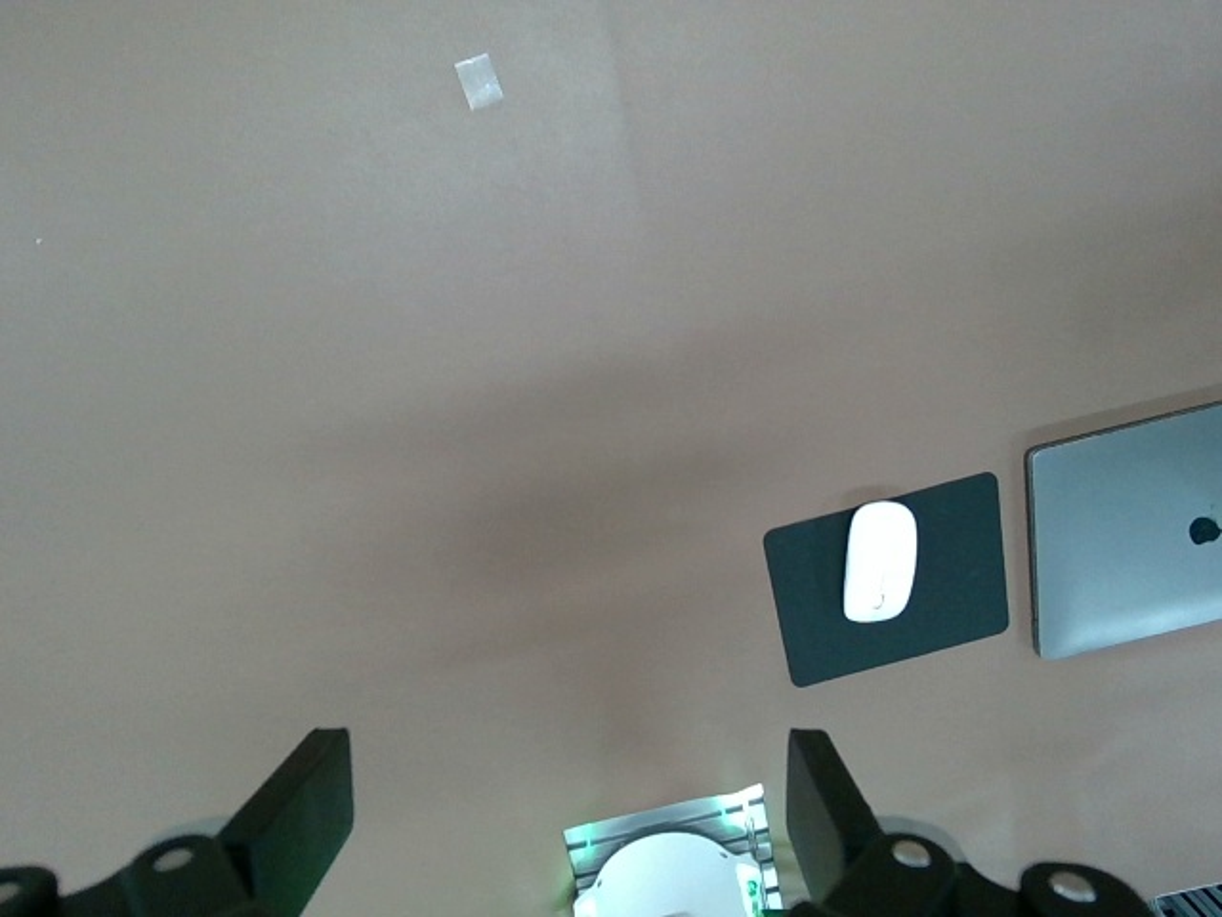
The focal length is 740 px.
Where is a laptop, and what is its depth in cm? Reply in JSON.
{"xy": [1129, 556], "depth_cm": 65.1}
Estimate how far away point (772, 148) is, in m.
0.526
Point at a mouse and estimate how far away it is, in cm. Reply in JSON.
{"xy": [881, 564], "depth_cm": 62.2}
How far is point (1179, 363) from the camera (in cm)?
60.5
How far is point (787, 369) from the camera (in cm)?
58.0
